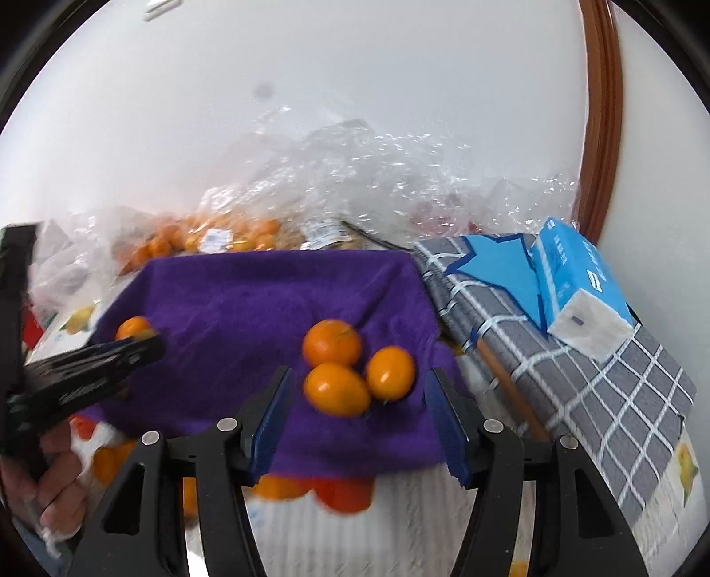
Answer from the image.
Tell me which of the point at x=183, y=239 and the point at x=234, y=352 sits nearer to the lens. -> the point at x=234, y=352
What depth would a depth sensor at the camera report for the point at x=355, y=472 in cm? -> 14 cm
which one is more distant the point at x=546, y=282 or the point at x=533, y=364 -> the point at x=546, y=282
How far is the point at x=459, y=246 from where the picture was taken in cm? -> 27 cm
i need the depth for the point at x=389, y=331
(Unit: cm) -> 23 cm
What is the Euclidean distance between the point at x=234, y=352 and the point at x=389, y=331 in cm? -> 14 cm
